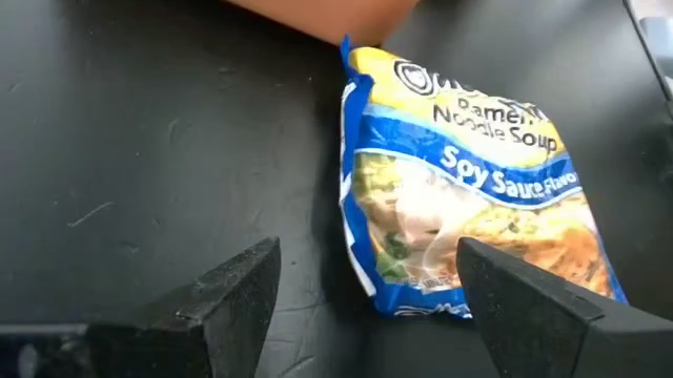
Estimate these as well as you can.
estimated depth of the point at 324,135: 0.157 m
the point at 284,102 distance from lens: 0.157 m
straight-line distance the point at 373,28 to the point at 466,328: 0.138 m
